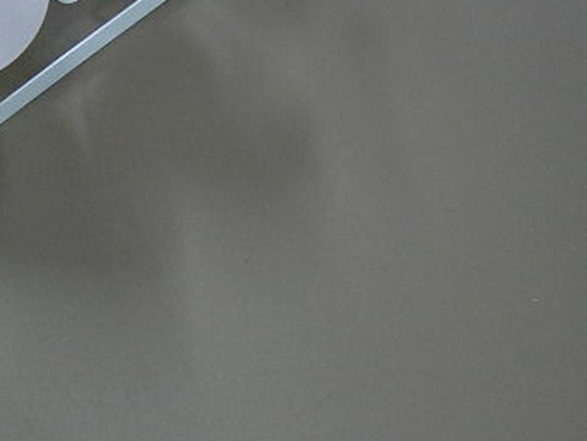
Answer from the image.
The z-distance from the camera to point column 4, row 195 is 43.2 centimeters.
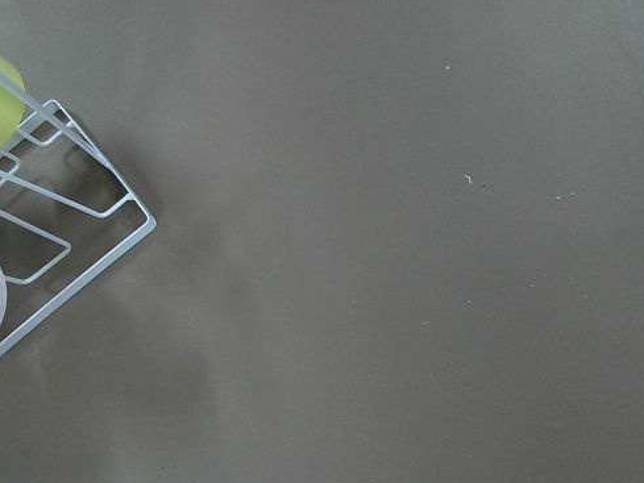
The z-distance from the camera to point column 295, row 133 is 45.4 centimeters.
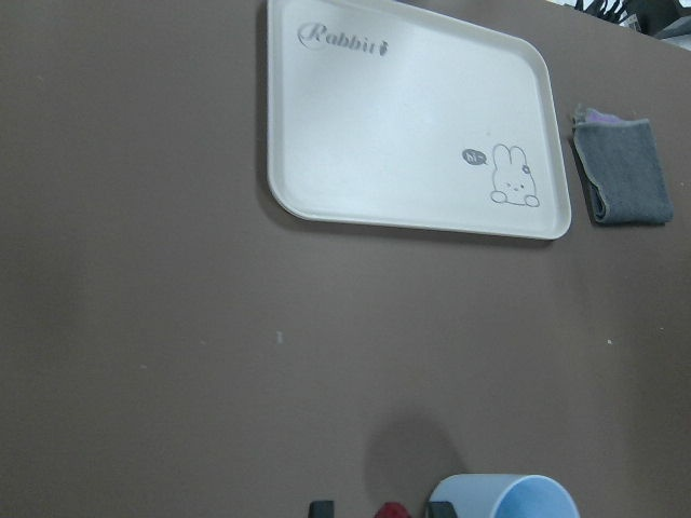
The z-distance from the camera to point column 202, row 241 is 34.9 centimeters.
